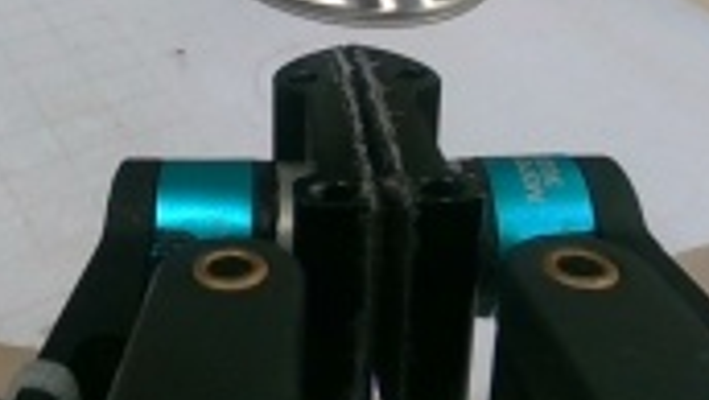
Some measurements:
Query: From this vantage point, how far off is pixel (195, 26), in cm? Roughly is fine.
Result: About 39 centimeters
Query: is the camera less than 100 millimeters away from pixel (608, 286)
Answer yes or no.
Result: Yes
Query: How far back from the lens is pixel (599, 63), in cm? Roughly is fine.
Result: About 40 centimeters
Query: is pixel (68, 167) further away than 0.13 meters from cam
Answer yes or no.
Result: Yes
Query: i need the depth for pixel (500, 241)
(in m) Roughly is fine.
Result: About 0.08 meters
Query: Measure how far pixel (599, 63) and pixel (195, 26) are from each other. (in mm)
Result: About 178 millimeters
